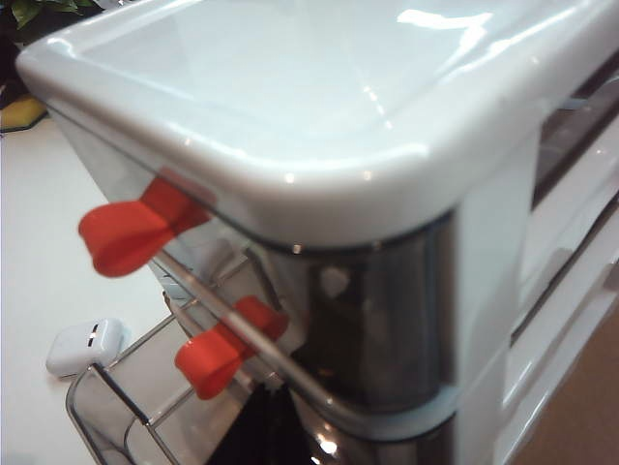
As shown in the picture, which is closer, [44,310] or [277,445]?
[277,445]

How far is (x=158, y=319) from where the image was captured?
38.0cm

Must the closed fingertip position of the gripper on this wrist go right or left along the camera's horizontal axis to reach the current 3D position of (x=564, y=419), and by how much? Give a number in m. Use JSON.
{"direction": "right", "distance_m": 0.104}

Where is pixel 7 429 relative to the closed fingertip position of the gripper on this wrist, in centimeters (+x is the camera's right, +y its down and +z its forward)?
(-22.0, 11.1, 23.0)

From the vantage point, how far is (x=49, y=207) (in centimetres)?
56.8

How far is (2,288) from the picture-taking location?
460 mm

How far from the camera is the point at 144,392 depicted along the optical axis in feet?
0.58

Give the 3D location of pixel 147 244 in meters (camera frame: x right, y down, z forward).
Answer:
(-0.031, 0.003, 0.082)

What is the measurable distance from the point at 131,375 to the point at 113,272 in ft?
0.35

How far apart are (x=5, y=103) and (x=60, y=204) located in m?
0.45

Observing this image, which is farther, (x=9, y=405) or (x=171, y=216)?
(x=9, y=405)

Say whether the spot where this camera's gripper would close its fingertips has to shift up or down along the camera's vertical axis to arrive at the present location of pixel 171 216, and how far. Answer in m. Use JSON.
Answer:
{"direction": "up", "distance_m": 0.040}

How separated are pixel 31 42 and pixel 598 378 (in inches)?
33.61

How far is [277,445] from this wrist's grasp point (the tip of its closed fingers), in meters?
0.02

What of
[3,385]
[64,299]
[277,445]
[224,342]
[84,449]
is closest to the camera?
[277,445]

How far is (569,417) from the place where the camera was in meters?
0.17

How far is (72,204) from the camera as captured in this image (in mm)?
562

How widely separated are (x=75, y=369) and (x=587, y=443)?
340 millimetres

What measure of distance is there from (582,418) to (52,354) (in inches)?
14.03

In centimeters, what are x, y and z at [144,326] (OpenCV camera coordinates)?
(-14.5, 8.2, 37.7)

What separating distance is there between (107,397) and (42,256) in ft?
1.29

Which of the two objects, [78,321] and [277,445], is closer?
[277,445]

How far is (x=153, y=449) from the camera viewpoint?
17.9cm

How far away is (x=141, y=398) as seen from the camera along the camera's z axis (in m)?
0.18

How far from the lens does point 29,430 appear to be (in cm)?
32.1

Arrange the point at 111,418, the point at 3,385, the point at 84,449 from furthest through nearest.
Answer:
the point at 3,385 → the point at 84,449 → the point at 111,418

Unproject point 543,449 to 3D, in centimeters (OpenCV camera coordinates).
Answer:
(8.3, 8.0, 16.1)
